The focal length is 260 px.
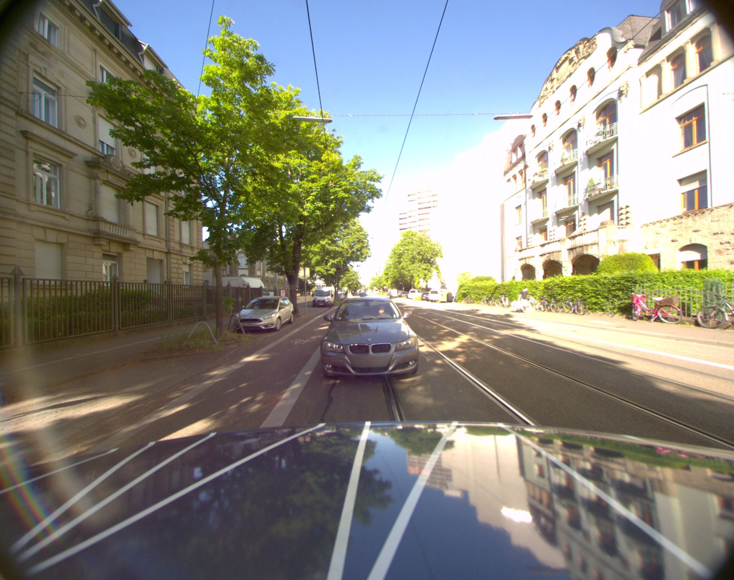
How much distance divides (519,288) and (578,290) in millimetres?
5838

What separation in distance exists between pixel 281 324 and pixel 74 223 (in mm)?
12084

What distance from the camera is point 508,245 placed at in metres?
30.7

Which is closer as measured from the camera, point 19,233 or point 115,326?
point 115,326

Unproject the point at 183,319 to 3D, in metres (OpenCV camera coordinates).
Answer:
(-9.09, 1.32, 12.64)

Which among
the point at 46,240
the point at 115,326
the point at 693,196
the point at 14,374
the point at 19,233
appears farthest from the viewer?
the point at 693,196

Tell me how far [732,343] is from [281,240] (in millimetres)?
19164

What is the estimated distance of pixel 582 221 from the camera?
19.7 metres

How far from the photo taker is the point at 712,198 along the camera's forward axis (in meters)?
12.8

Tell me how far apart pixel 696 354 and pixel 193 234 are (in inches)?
1129

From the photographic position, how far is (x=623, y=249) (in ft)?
53.1

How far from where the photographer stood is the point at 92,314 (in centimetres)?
980

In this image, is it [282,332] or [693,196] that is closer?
[282,332]

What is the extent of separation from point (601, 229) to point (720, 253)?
5.02 m

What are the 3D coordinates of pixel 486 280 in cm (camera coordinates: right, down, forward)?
(1230, -126, 2696)

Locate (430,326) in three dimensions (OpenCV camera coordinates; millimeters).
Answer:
(2846, 1525, 11823)

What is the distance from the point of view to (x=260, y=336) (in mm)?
10557

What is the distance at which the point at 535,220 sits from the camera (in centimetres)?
2518

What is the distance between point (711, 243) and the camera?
12.8 metres

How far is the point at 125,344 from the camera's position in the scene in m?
8.48

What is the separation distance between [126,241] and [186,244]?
5.89 metres

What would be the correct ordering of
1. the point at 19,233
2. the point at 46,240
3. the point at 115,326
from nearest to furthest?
the point at 115,326
the point at 19,233
the point at 46,240

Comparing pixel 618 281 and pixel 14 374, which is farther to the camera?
pixel 618 281
